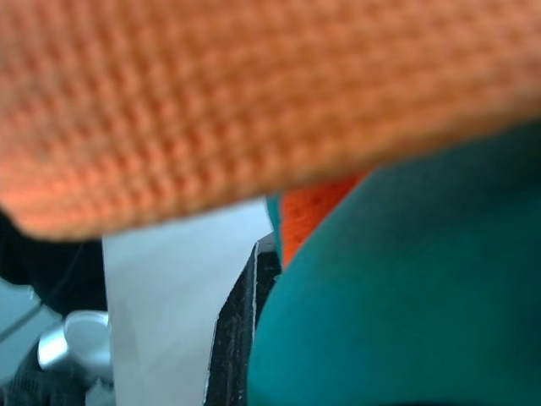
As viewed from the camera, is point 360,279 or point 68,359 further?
point 68,359

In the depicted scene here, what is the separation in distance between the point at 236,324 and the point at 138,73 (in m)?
0.048

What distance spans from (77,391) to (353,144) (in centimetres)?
43.7

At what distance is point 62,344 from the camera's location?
0.376 m

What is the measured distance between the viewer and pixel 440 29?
0.040m

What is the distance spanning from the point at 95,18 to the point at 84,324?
459 mm

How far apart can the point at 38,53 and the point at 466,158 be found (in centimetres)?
5.3

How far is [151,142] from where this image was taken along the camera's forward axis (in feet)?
0.127

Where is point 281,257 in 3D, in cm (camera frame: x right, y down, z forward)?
(0.3, 1.1, 6.6)

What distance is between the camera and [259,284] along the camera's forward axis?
6.8 cm

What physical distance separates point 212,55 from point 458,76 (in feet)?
0.094

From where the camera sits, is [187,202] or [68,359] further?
[68,359]

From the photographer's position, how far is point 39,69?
0.123 feet

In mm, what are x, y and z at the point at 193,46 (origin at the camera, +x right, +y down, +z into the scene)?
(-8, -18, 37)

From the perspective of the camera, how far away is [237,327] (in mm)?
64

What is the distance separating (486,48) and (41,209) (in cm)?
5.9

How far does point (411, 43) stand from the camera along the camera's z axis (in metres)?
0.040

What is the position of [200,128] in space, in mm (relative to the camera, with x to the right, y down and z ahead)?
(-8, -9, 40)

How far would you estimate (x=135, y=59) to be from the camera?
1.47 inches

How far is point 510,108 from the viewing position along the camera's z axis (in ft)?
0.118
